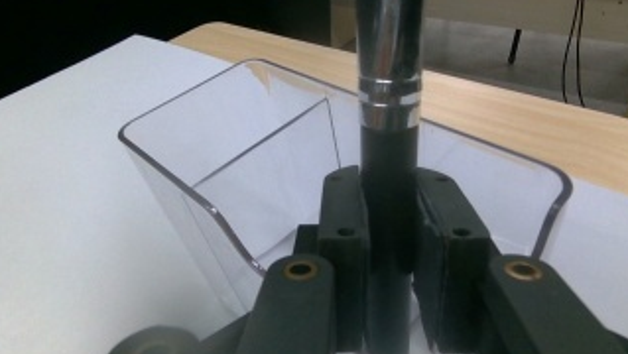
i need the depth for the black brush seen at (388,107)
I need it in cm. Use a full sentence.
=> The distance from the camera to the black brush seen at (388,107) is 7.6 centimetres.
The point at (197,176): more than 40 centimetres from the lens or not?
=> no
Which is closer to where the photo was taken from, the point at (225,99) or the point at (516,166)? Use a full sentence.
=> Out of the point at (225,99) and the point at (516,166), closest to the camera is the point at (516,166).
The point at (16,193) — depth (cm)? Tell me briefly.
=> The point at (16,193) sits 30.9 centimetres from the camera.
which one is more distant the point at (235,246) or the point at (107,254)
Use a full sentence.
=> Ranking the point at (235,246) and the point at (107,254) by depth, the farther comes out as the point at (107,254).
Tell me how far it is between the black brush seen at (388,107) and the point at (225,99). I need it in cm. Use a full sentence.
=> The real-world distance between the black brush seen at (388,107) and the point at (225,99) is approximately 10.7 centimetres.
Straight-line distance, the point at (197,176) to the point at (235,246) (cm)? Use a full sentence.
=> The real-world distance between the point at (197,176) and the point at (235,246) is approximately 6.6 centimetres.
